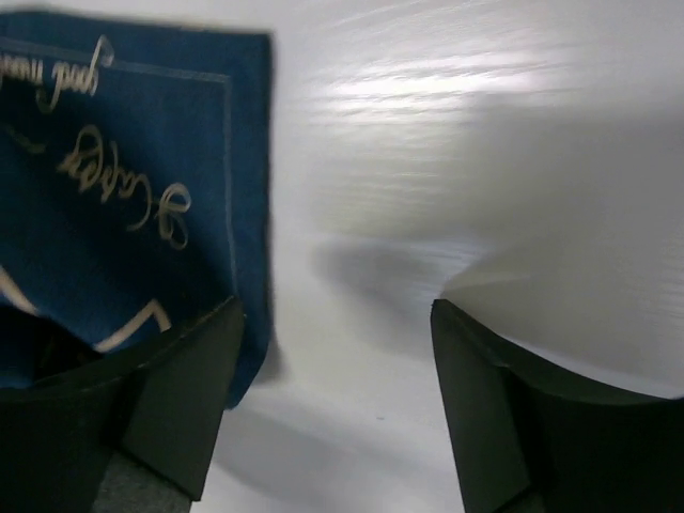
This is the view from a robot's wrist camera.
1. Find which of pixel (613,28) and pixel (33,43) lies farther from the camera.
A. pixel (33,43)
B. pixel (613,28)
A.
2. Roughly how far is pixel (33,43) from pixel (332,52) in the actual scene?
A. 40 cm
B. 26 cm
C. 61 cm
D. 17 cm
D.
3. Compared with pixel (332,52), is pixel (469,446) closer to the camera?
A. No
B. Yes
B.
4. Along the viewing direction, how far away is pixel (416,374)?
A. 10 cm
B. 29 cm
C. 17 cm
C.
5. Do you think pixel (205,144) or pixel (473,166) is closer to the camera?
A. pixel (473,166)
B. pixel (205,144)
A.
